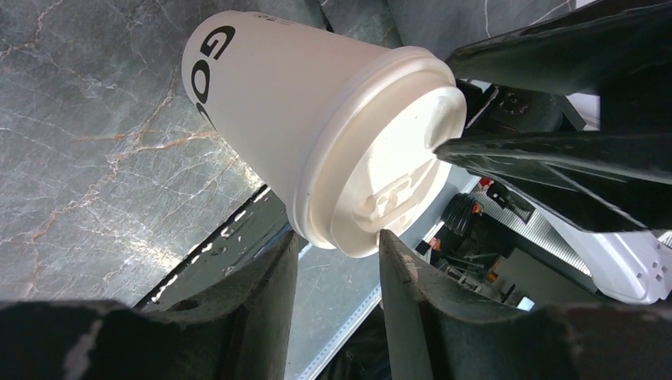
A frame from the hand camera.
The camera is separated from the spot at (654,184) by 12.5 centimetres.
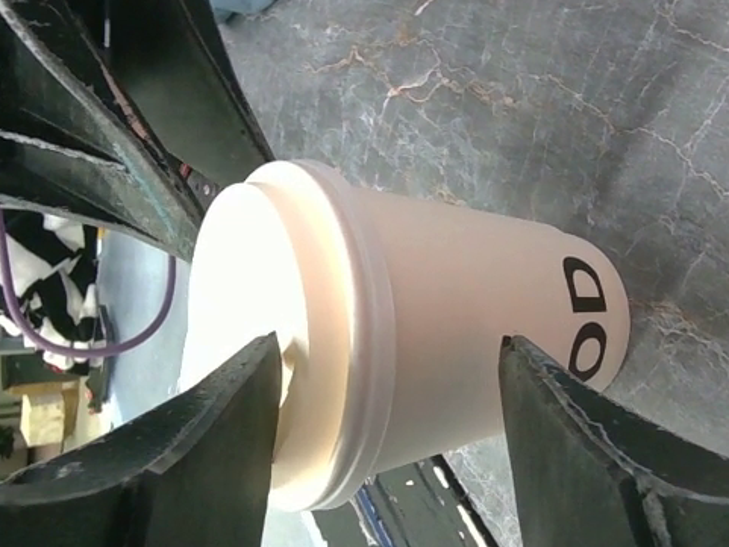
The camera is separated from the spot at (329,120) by 37.7 centimetres.
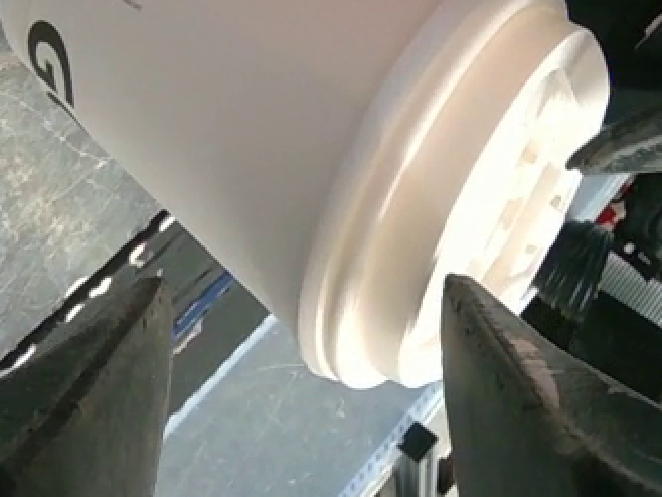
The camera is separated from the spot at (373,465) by 74.8 centimetres.
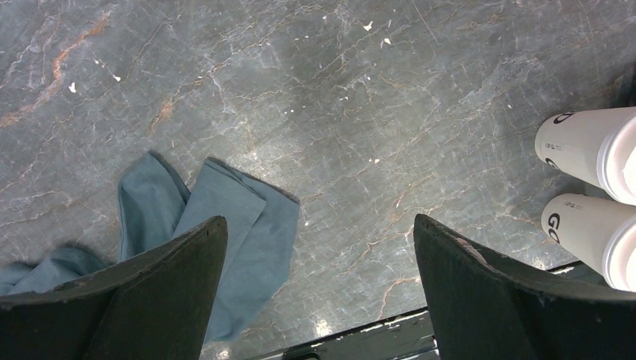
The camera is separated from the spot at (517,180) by 38.9 centimetres.
